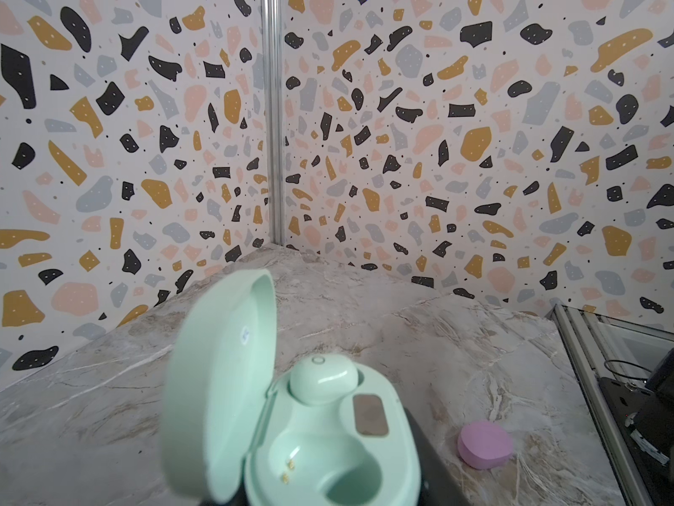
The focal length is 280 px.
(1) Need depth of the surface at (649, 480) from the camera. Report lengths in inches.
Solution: Maybe 12.0 inches.
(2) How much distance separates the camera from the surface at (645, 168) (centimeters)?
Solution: Maybe 51.9 centimeters.
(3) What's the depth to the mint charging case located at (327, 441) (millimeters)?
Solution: Its depth is about 68 millimeters.
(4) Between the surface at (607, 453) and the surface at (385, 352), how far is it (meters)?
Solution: I'd say 0.295 meters.
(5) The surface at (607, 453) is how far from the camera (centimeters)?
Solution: Estimated at 34.7 centimeters.
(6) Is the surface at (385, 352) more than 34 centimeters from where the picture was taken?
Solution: yes
